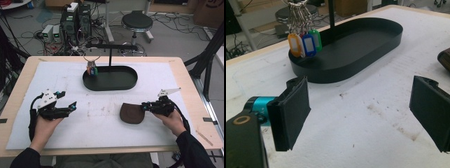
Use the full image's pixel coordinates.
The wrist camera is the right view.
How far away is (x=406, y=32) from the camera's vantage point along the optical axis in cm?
41.6

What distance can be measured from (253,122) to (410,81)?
0.830 ft

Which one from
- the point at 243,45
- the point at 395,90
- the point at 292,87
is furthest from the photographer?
the point at 243,45

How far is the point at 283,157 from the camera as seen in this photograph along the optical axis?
17.6 centimetres

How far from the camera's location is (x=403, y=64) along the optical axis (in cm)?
29.9

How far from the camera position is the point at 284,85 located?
0.914 feet

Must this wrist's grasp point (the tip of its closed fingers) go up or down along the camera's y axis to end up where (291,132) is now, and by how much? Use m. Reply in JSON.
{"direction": "down", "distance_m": 0.017}

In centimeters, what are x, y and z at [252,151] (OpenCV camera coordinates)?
(-2.7, 2.1, 4.9)

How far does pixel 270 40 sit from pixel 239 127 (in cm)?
220.6

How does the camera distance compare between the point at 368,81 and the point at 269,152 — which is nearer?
the point at 269,152

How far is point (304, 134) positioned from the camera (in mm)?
197

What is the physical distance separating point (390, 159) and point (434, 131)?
0.332ft

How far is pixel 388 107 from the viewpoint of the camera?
218mm

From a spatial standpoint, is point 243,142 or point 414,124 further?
point 414,124

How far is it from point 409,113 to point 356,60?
123mm

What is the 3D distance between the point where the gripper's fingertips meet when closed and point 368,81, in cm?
15.9

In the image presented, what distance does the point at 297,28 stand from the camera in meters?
0.28

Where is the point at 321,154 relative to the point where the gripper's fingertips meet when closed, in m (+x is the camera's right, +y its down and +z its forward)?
(-0.035, 0.073, 0.062)

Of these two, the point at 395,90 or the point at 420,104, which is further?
the point at 395,90

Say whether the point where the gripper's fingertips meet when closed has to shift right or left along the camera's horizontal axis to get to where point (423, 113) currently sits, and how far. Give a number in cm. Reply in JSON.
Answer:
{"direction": "right", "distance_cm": 3.6}

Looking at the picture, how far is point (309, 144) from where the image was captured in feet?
0.61

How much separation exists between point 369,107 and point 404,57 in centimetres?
16.2

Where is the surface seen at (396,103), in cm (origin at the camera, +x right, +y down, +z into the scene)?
(8.8, 2.9, 22.3)

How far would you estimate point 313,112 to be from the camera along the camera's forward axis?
22.3 cm

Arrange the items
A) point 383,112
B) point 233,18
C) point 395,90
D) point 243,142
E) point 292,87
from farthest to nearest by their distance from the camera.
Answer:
point 233,18 → point 395,90 → point 383,112 → point 292,87 → point 243,142

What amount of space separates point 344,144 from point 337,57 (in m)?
0.21

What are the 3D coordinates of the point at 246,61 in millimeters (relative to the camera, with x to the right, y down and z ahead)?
(-206, -50, 353)
